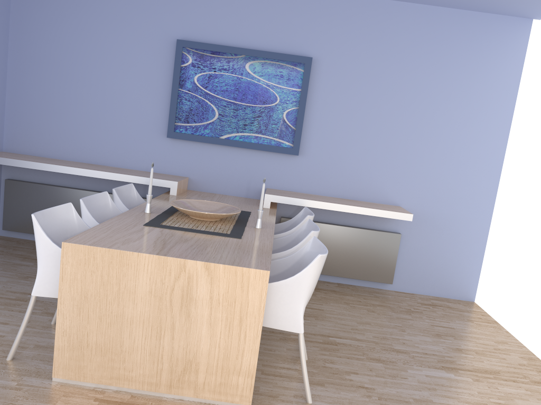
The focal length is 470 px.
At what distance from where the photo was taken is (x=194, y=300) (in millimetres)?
2256

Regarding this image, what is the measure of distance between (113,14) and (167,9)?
51 centimetres

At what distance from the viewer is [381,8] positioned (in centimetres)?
426

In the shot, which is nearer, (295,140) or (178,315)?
(178,315)

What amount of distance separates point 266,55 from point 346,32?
2.50 feet

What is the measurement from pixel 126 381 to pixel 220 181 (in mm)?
2470

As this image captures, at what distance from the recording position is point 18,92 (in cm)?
446

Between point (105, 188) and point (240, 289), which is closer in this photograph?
point (240, 289)

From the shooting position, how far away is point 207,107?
4.36 m

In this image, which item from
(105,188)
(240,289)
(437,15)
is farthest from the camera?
(105,188)

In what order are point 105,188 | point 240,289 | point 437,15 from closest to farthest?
point 240,289 → point 437,15 → point 105,188

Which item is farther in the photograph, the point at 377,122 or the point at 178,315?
the point at 377,122

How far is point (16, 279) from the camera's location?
11.8ft

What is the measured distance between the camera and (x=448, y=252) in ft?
15.0

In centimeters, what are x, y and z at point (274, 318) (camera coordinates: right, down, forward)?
(2, 60, 242)

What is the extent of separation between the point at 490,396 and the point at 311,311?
1405 millimetres

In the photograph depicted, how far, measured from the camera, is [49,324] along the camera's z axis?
2.93 meters

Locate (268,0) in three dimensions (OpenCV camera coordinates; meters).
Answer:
(-0.02, -1.85, 4.28)

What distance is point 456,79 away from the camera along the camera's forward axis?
14.2ft

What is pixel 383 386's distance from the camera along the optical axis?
273cm

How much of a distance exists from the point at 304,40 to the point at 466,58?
150cm

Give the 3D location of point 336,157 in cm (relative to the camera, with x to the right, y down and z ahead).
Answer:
(63, -43, 446)

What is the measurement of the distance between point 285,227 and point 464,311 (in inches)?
72.7
